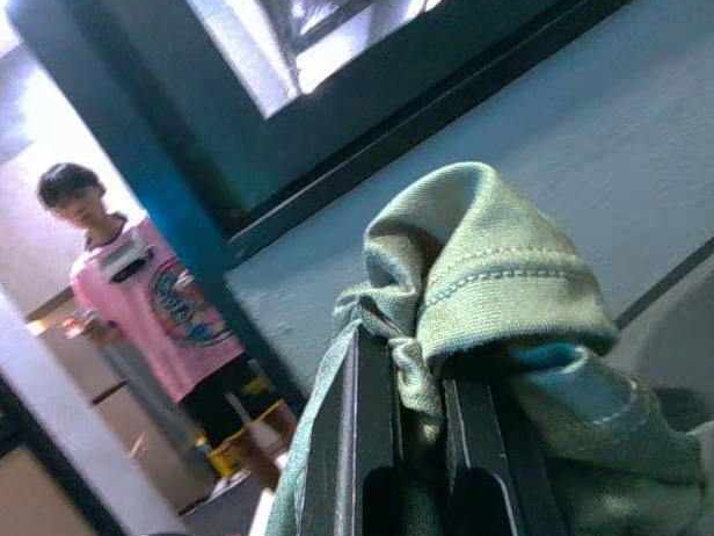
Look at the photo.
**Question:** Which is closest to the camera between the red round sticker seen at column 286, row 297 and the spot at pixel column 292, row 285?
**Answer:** Red round sticker not visible

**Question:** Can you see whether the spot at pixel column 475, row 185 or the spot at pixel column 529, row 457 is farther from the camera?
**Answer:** spot at pixel column 475, row 185

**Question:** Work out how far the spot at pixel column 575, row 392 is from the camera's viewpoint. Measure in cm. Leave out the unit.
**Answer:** 7.5

